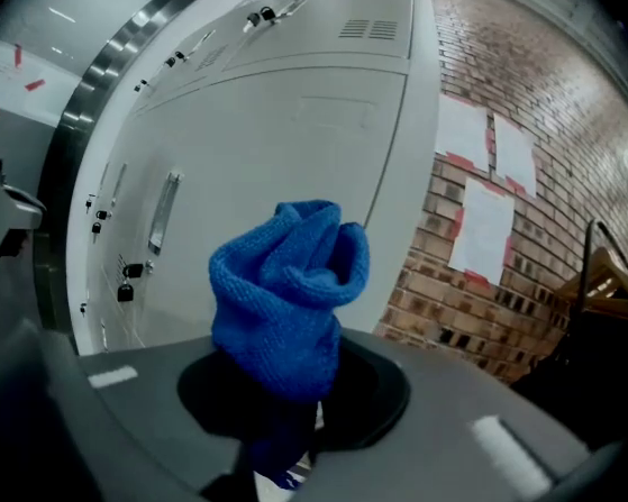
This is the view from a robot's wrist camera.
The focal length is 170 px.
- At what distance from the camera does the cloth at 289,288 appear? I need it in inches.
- It's 2.2 inches away.
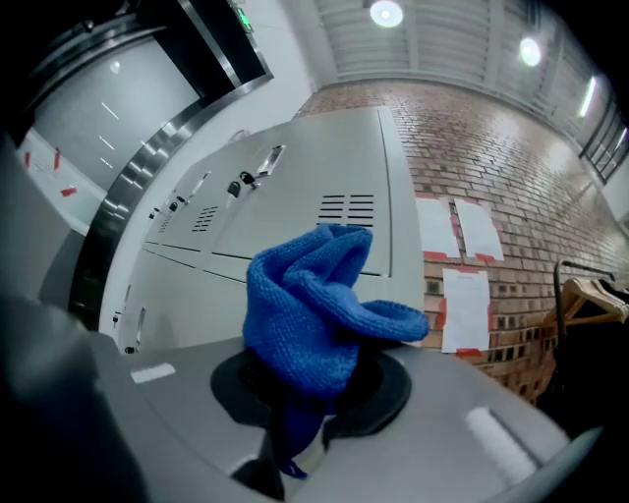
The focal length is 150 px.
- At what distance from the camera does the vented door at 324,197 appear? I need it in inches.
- It's 7.6 inches away.
